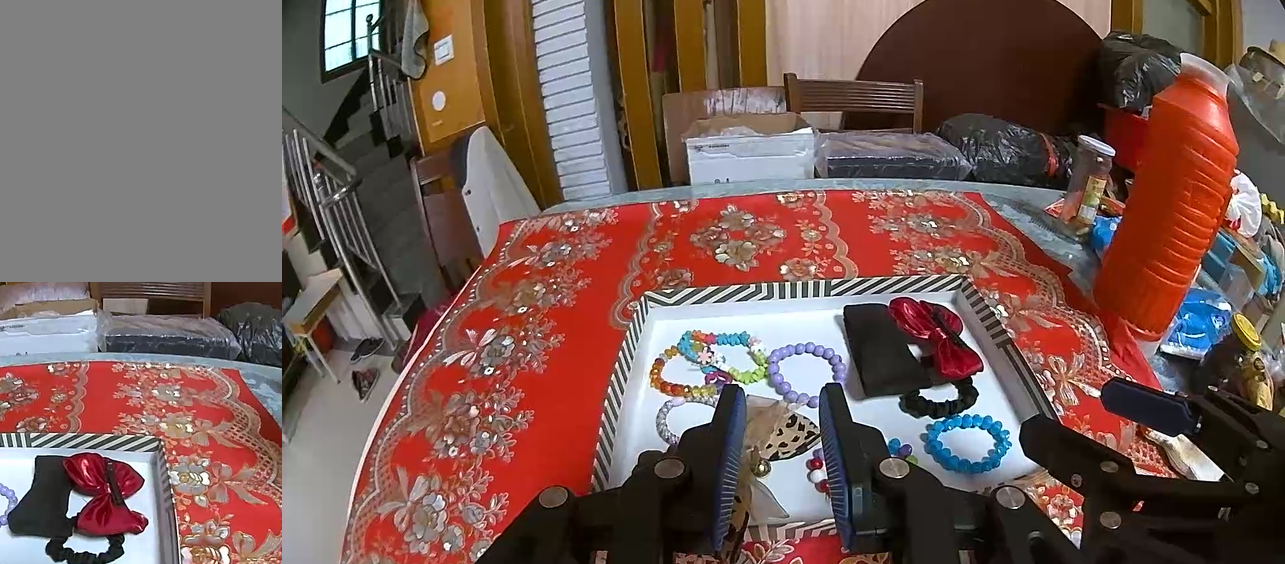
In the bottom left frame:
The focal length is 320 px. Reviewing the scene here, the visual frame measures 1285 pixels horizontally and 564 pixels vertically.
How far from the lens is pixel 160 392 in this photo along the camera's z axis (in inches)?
20.78

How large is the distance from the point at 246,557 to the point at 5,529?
9.03 inches

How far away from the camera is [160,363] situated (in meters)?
0.659

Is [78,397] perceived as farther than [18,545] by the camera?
Yes

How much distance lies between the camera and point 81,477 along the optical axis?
0.978 feet

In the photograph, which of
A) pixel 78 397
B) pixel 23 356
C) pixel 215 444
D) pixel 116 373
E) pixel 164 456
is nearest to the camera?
pixel 164 456

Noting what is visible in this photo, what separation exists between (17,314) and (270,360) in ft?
2.277

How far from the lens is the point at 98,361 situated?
60.6 centimetres

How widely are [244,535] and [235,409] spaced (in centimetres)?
25.0

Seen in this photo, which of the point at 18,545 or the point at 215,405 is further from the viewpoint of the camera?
the point at 215,405

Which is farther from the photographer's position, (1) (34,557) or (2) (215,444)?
(2) (215,444)

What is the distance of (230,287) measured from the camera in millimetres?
1090

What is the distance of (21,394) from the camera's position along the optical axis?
0.504 metres

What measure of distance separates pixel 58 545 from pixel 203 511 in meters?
0.150

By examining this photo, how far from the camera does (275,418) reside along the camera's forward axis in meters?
0.474

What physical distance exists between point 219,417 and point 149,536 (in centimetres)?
25.1

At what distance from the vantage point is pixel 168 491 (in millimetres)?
285

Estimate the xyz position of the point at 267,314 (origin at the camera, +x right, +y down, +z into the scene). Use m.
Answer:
(0.371, -0.315, 0.819)

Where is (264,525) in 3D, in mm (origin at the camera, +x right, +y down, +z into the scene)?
(134, 96, 301)

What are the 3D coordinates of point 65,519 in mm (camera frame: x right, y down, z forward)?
(-62, 80, 251)

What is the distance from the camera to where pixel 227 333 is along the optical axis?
2.474 feet

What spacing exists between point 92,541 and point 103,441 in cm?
11.7

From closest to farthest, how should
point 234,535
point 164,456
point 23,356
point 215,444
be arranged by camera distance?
point 234,535 → point 164,456 → point 215,444 → point 23,356
